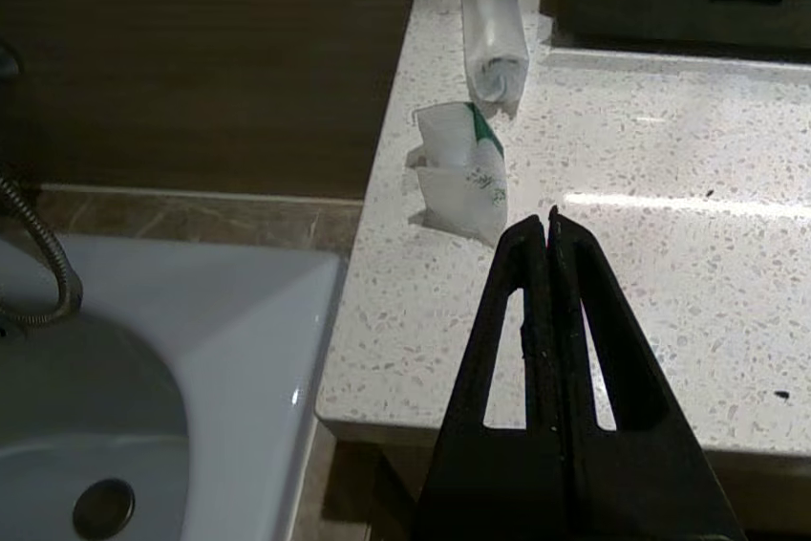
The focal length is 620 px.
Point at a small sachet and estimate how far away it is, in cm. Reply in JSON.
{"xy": [460, 170], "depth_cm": 30.2}
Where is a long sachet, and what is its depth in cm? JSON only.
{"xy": [492, 22], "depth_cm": 40.3}
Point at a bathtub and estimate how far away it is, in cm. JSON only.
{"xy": [74, 396], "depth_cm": 78.0}
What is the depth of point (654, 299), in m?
0.307
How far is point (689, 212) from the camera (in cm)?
33.4
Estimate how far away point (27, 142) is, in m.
0.616
